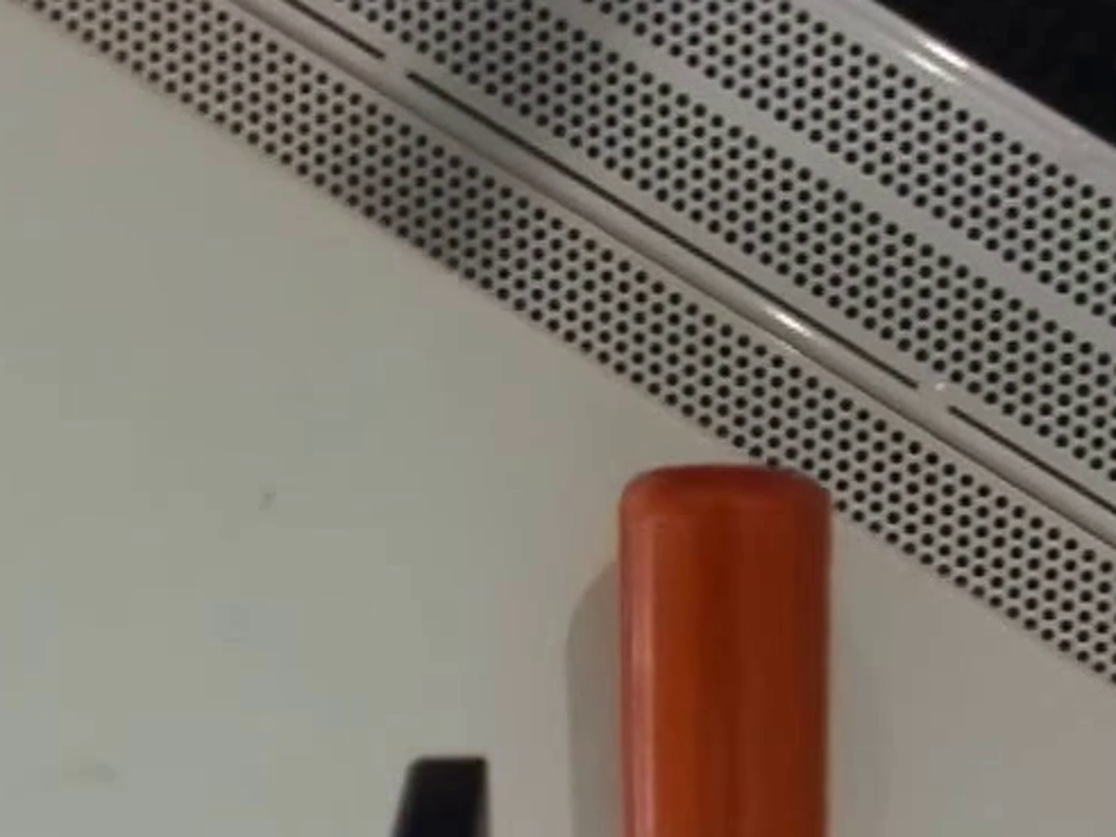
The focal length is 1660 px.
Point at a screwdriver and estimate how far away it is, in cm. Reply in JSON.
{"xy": [726, 779], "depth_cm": 22.5}
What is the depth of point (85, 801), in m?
0.258
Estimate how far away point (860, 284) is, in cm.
39.7
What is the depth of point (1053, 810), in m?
0.241
